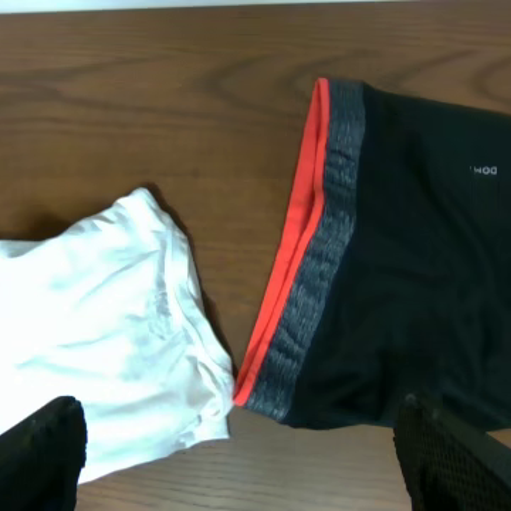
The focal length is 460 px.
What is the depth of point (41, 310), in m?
0.385
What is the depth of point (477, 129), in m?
0.475
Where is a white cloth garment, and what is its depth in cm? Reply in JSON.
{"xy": [98, 335], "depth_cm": 39.1}
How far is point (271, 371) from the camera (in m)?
0.433
